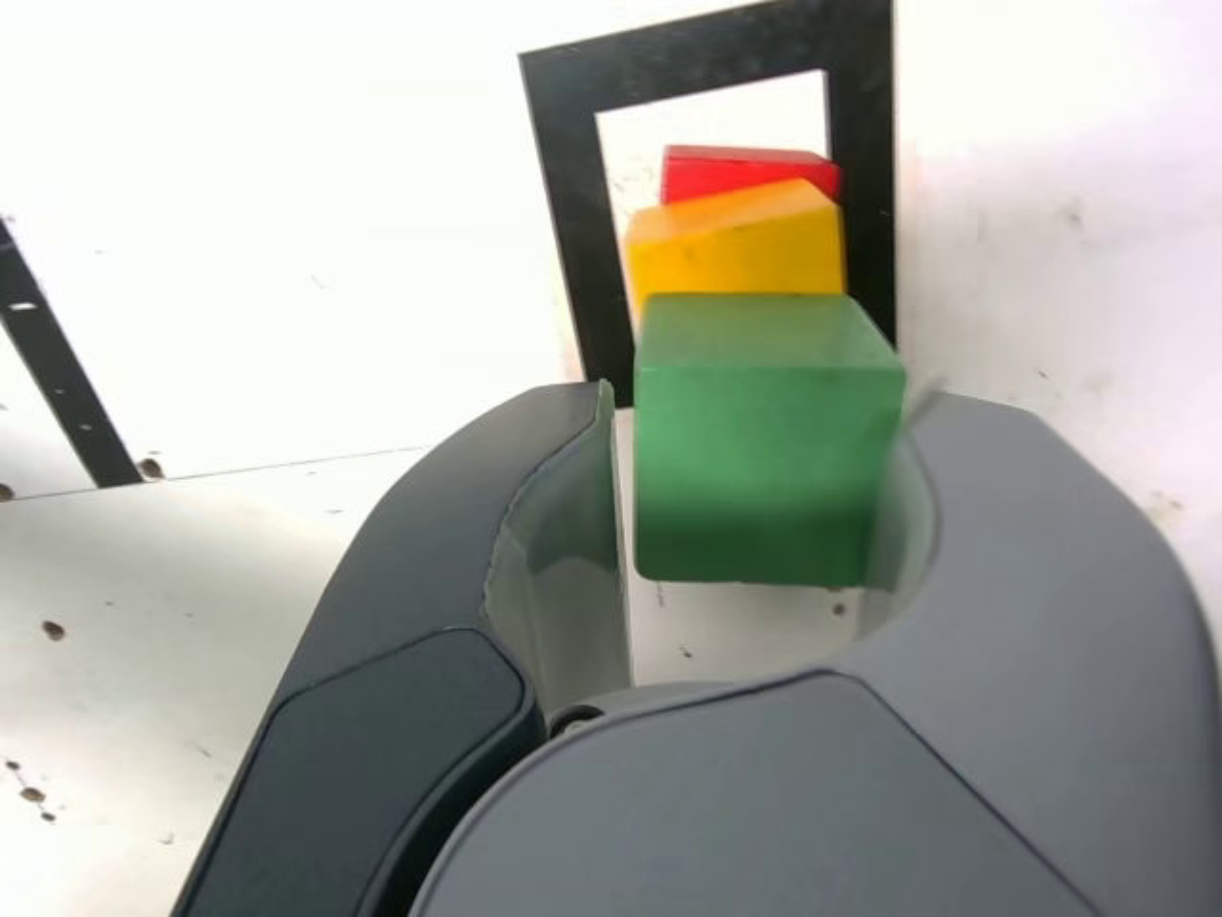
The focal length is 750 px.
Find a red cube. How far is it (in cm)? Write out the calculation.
Position in the image: (747, 172)
Edges: (661, 174), (839, 174)
Size in the image = 839 − 661 = 178 px
Actual size ≈ 4.2 cm
Depth = focal length × actual size ÷ size in the image = 750 × 4.2 ÷ 178 = 17.7 cm
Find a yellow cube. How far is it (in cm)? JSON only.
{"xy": [736, 239], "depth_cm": 14.4}
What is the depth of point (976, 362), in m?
0.228
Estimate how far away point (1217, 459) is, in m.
0.236
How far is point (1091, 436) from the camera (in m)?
0.236
